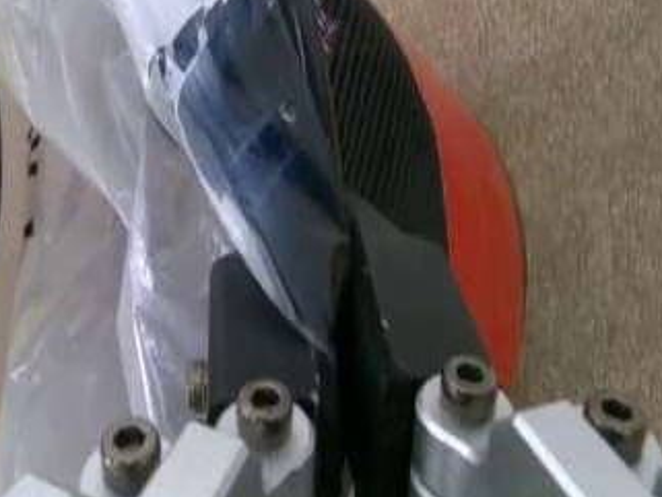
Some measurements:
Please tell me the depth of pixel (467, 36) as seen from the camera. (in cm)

49.1 cm

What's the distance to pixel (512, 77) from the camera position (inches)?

18.4 in

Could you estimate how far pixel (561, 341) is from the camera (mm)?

403 mm

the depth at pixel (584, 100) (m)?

0.442 m

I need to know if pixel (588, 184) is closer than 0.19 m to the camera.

no

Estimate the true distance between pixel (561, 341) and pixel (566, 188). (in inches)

2.9 in

